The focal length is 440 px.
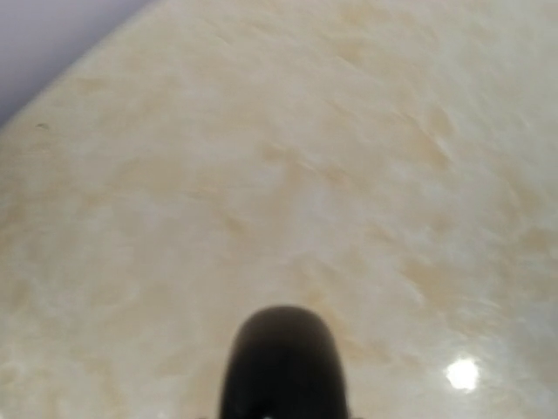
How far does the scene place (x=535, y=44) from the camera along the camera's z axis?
0.27 m

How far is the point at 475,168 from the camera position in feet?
0.78

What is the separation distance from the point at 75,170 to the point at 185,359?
0.800 feet

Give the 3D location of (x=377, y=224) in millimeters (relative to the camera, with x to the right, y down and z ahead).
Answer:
(57, 8, 246)

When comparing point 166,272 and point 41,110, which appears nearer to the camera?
point 166,272

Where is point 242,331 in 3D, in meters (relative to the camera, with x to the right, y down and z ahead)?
(-0.018, 0.068, 0.245)

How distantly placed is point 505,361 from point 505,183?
0.316 ft

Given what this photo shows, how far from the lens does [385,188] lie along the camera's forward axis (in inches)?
10.09

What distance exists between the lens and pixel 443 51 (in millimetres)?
295

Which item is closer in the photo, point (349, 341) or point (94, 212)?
point (349, 341)

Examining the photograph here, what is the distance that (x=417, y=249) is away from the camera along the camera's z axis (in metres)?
0.23

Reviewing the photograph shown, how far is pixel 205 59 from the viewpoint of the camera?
0.41 metres

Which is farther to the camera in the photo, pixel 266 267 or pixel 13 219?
pixel 13 219

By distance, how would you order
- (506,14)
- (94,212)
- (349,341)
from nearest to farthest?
(349,341), (506,14), (94,212)

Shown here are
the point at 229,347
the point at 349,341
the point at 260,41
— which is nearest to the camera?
the point at 349,341

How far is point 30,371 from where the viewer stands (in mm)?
297

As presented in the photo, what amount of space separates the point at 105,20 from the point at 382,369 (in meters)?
0.59

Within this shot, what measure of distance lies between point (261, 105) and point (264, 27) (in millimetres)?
108

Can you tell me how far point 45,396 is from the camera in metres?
0.28

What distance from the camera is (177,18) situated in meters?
0.49

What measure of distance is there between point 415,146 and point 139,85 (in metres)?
0.30

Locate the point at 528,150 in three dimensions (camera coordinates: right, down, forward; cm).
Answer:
(14.3, -3.3, 23.0)

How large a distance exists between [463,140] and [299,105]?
0.12 m
